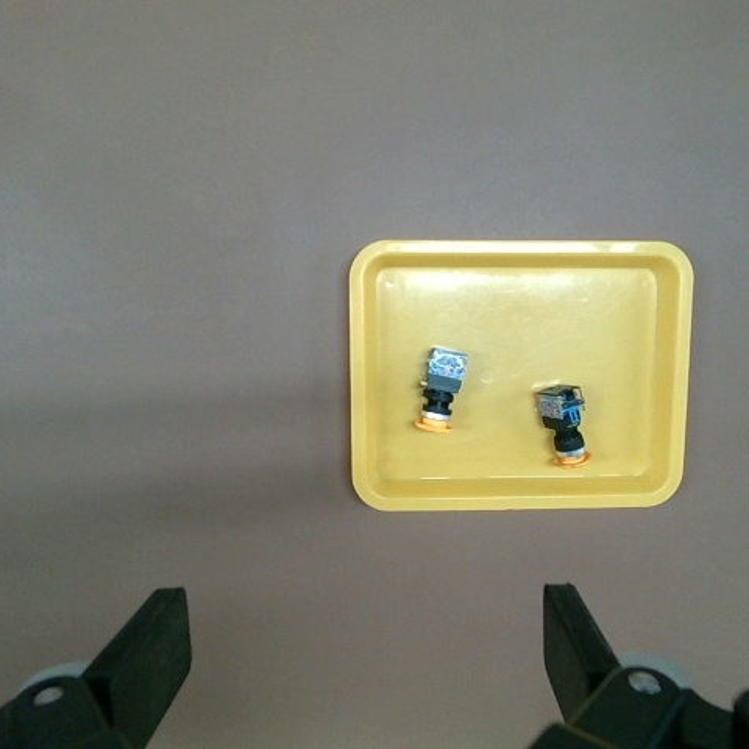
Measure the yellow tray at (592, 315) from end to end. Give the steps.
Physical size ≈ 32.8 cm
Endpoints: (351, 375), (687, 375)
Size in pixels = 687 − 351 = 336 px
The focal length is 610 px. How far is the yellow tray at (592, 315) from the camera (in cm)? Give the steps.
Distance = focal length × physical size ÷ size in pixels = 610 × 32.8 ÷ 336 = 59.5 cm
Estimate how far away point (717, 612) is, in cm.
64.8
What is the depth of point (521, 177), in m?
0.589
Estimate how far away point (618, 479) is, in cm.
62.5
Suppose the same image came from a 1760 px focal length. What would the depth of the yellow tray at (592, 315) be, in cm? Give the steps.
Distance = focal length × physical size ÷ size in pixels = 1760 × 32.8 ÷ 336 = 171.8 cm
